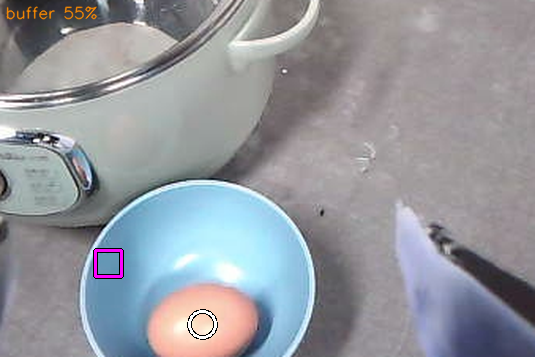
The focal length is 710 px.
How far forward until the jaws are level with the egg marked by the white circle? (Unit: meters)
around 0.185m
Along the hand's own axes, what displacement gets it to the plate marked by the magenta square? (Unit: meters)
left by 0.056m / down by 0.151m / forward by 0.215m
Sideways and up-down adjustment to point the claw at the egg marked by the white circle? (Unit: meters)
left by 0.004m / down by 0.168m
